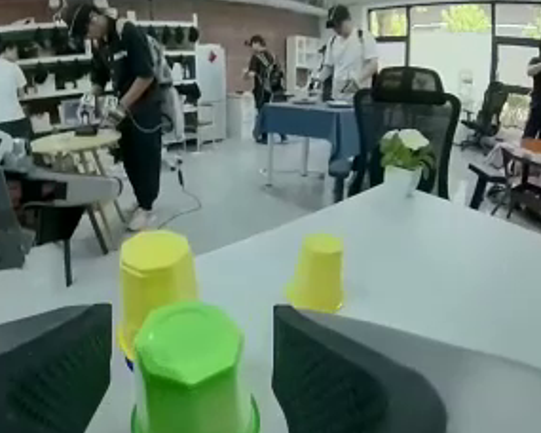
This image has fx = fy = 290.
Q1. What is the true 3D distance from pixel (211, 268) to pixel (112, 156)? Roughly is fine.
A1. approx 3.4 m

Q2. Given pixel (37, 19) and pixel (211, 268), return the one farther from the camera.
A2. Pixel (37, 19) is the farther one.

Q3. Between pixel (209, 160) and pixel (306, 211), how far is it? Roughly is fine.
A3. Roughly 1.6 m in a straight line.

Q4. Distance of pixel (306, 211) from the lens? Roughly is fine.
A4. About 2.4 m from the camera.

Q5. What depth does the camera see pixel (57, 130) at? Roughly is fine.
A5. That's 2.7 m.

Q6. Range to pixel (112, 156)? Roughly is fine.
A6. Approximately 3.1 m.

Q7. How much farther from the camera is pixel (209, 160) than pixel (323, 131)? Roughly is fine.
A7. Pixel (209, 160) sits 1.3 m further back.

Q8. Distance of pixel (323, 131) relative to pixel (37, 19)? Roughly is fine.
A8. Close to 3.9 m.

